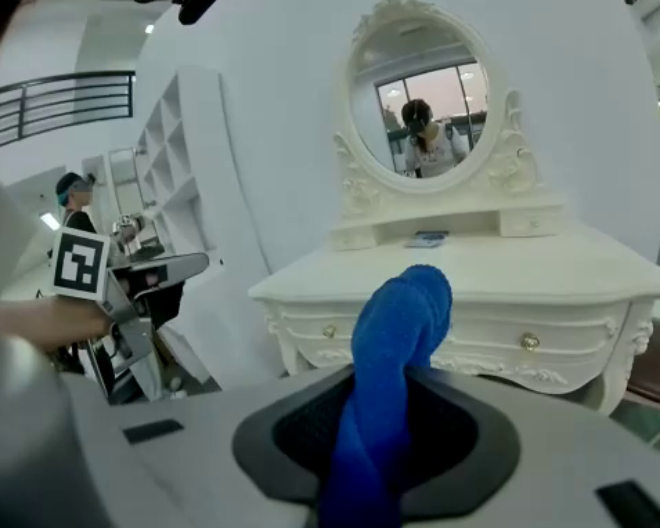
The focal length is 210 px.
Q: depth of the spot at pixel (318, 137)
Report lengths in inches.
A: 30.2 inches
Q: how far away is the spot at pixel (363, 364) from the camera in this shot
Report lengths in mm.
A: 89 millimeters
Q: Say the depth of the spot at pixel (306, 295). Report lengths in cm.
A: 47.4 centimeters
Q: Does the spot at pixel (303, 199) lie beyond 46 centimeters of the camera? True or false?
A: True
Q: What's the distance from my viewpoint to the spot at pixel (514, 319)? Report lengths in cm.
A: 25.1 centimeters
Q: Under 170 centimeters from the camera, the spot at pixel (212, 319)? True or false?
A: True
